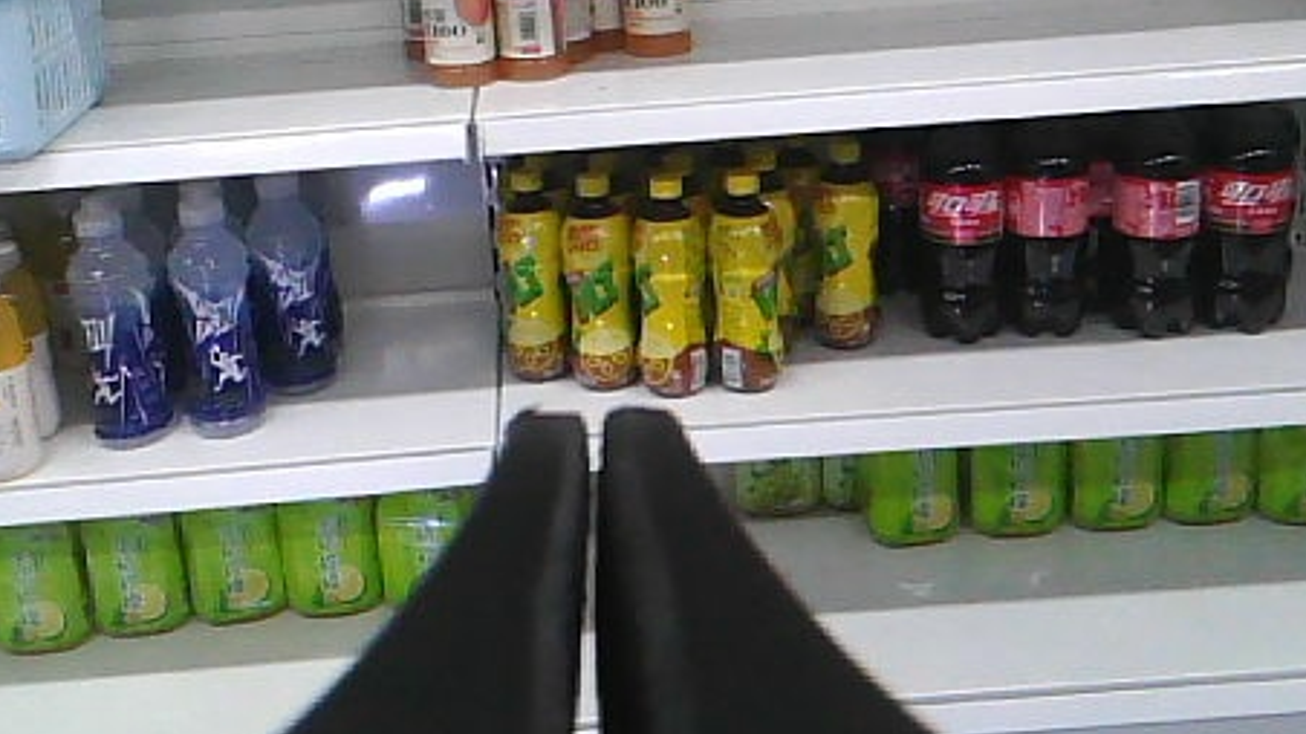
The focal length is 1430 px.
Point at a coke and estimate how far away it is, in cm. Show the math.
Position in the image: (1240, 275)
Edges: (1206, 213), (1293, 221)
Size in the image = √((1293 − 1206)² + (221 − 213)²) = 87 px
Actual size ≈ 7.8 cm
Depth = focal length × actual size ÷ size in the image = 1430 × 7.8 ÷ 87 = 128.2 cm
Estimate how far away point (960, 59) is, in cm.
109.0
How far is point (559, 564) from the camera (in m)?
0.09
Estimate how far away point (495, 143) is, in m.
1.02
